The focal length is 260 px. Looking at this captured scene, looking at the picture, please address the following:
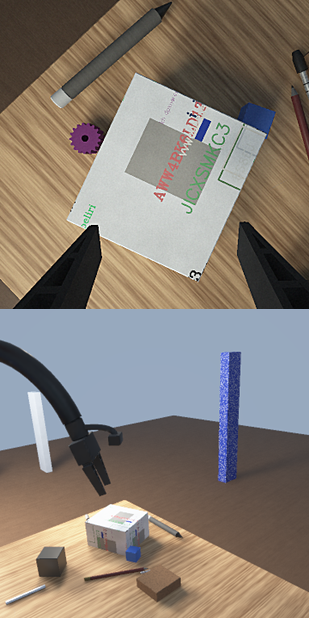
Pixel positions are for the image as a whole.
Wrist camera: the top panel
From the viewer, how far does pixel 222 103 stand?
0.256 metres

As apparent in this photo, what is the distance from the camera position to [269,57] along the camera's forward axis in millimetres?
254

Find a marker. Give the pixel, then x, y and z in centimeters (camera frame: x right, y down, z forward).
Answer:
(109, 56), at (-4.2, -9.3, 24.8)

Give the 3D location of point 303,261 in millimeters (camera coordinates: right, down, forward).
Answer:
(149, 107, 249)

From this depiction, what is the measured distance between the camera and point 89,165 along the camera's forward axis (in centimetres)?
26.3

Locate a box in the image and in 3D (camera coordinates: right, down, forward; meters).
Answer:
(166,177), at (0.010, 0.017, 0.190)

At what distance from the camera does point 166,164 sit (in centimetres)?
19.0

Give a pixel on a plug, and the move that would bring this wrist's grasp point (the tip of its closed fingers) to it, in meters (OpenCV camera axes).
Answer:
(303, 73), offset (0.139, -0.117, 0.130)

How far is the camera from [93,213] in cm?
19.3

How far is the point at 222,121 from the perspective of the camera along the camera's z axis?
18.8 cm

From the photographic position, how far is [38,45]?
1.088m

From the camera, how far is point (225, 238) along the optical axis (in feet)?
0.834

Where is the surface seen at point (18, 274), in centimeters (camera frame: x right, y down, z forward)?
(-13.4, 11.9, 26.6)

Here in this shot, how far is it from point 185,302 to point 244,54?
0.255 meters

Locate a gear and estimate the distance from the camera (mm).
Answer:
[81, 138], 245 mm

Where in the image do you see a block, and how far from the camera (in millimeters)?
(257,117), 228 millimeters

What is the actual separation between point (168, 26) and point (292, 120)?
0.157 m
